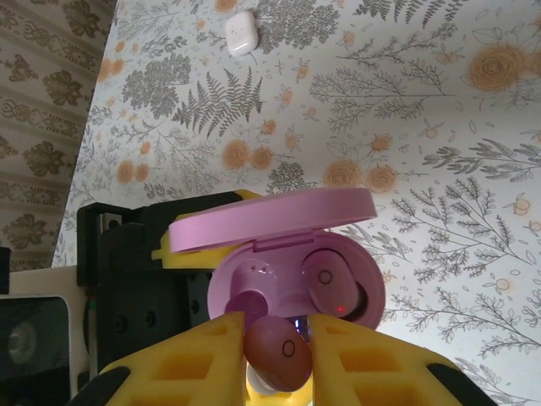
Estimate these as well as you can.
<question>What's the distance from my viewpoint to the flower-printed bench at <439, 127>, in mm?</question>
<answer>317 millimeters</answer>
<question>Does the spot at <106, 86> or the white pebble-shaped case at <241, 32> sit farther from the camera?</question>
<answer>the spot at <106, 86></answer>
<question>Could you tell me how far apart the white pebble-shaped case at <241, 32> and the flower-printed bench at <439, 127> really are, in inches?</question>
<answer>10.9 inches</answer>
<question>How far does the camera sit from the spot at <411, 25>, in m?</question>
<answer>0.344 meters</answer>
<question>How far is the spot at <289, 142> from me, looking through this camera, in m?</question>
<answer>0.394 meters</answer>
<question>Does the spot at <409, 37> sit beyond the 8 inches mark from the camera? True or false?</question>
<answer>true</answer>
